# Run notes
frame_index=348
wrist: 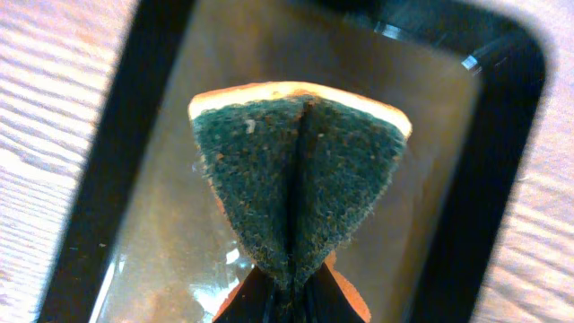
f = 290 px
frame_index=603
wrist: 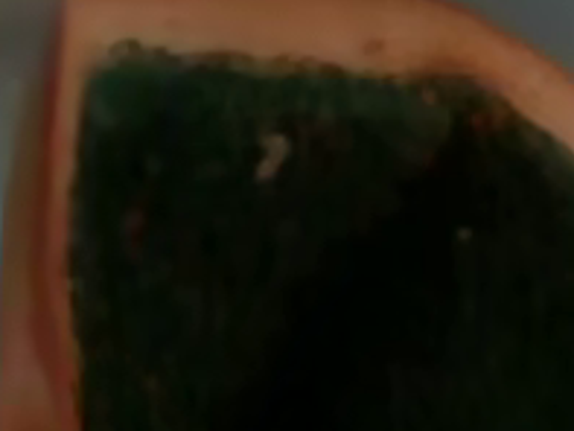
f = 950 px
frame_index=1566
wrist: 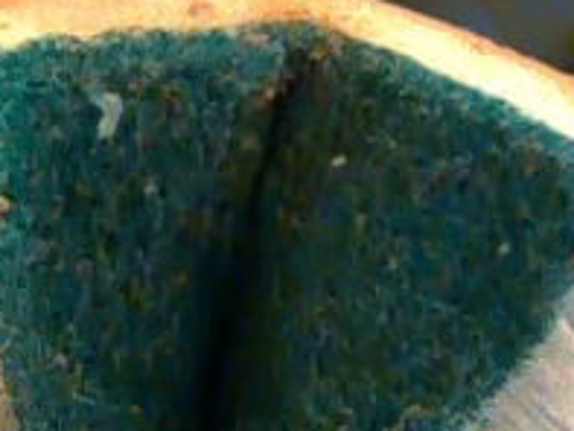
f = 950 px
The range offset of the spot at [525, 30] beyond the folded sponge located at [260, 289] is fourteen centimetres.
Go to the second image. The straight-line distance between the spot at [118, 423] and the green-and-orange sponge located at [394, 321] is three centimetres.
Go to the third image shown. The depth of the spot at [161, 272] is seven centimetres.
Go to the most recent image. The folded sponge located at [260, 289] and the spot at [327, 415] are one centimetre apart.
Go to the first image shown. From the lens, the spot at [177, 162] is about seventeen centimetres away.
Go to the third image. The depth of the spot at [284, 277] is seven centimetres.
